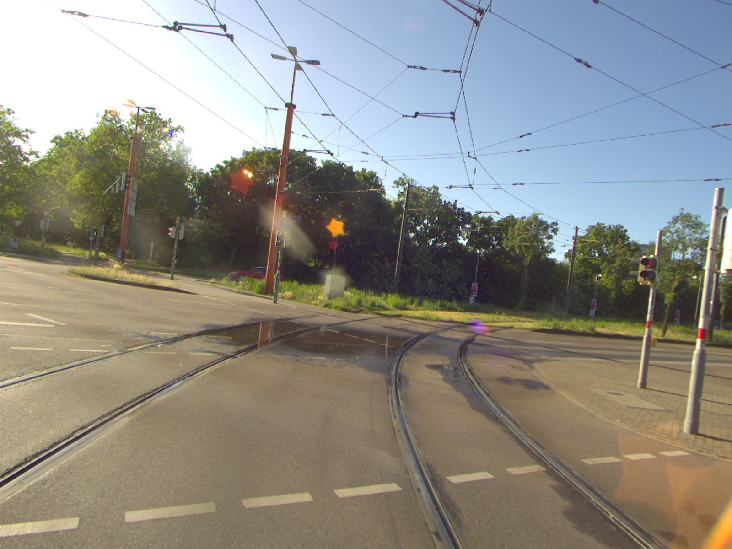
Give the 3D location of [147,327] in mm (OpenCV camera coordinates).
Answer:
(-4709, 1110, 9948)

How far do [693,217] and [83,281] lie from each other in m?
33.3

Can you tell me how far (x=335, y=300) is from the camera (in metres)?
25.2

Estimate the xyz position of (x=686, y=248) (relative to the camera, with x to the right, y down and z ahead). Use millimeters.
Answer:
(19539, -1535, 26707)

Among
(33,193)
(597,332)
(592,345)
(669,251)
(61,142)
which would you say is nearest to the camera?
(592,345)

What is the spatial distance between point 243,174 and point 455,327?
33.8m

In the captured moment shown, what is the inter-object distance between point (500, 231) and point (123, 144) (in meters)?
46.9

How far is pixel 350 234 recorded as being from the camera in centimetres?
4567

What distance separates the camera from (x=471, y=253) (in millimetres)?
62697

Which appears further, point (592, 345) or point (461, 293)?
point (461, 293)

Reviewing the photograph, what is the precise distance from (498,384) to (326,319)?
945cm

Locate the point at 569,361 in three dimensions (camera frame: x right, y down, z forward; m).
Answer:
(6.40, 2.62, 13.83)

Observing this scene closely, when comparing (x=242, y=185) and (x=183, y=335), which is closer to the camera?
(x=183, y=335)

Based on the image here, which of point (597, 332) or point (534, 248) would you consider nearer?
point (597, 332)

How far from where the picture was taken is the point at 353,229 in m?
45.2

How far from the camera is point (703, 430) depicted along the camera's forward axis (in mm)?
6645

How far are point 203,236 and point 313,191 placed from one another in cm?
1181

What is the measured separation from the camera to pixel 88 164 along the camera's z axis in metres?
50.5

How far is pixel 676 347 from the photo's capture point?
25.2m

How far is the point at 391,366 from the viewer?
29.2 feet

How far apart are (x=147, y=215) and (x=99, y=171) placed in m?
7.30

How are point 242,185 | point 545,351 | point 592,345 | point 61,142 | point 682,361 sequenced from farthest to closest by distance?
point 61,142 > point 242,185 > point 592,345 > point 682,361 > point 545,351

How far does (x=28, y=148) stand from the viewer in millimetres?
50316
